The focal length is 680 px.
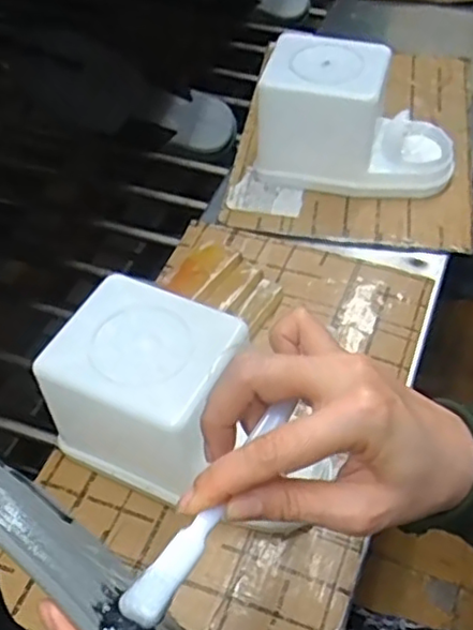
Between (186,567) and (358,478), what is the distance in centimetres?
7.9

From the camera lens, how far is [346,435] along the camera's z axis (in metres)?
0.251

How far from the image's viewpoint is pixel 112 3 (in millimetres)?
1021

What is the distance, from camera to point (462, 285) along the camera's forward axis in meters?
0.942

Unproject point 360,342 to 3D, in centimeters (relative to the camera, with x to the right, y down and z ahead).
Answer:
(10.2, 2.4, 55.8)

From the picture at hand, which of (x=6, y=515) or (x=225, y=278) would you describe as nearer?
(x=6, y=515)

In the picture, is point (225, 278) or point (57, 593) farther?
point (225, 278)

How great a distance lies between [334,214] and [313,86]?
117mm

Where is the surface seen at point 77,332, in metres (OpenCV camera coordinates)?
(-0.101, 0.013, 0.433)

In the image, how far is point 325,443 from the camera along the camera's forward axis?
25.1 cm

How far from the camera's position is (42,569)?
8.86 inches

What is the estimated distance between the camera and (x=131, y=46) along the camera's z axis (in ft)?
3.280

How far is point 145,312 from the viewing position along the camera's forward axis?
449 millimetres

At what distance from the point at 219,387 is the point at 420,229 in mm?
449

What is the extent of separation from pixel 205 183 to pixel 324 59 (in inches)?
8.78

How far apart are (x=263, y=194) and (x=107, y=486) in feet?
1.161

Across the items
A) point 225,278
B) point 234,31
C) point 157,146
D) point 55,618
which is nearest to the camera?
point 55,618

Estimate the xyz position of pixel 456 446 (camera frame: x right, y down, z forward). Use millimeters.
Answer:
(92, 56, 279)

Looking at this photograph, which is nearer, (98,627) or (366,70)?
(98,627)

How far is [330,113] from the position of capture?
645 millimetres

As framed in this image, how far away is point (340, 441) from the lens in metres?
0.252

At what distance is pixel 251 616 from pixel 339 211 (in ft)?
1.347

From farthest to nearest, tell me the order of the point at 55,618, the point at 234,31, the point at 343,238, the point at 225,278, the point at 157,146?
the point at 234,31 > the point at 157,146 > the point at 343,238 > the point at 225,278 > the point at 55,618
